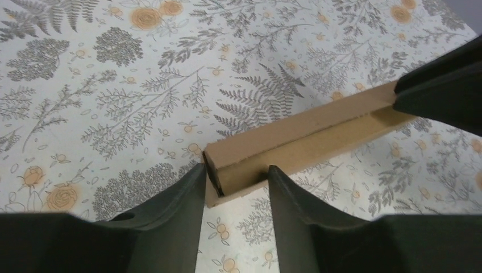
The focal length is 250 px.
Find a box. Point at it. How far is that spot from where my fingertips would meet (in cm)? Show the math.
Where the fingertips would meet: at (238, 170), depth ≈ 14.9 cm
Box: at (300, 140), depth ≈ 15.3 cm
Ahead = object depth - fingertip depth = 15.3 - 14.9 = 0.4 cm
Right of the fingertips ≈ 3.8 cm
Down from the fingertips ≈ -1.8 cm
Distance = √(ahead² + right² + down²) = √(0.4² + 3.8² + (-1.8)²) = 4.2 cm
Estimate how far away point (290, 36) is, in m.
0.368
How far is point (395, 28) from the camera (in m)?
0.414
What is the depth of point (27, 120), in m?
0.266
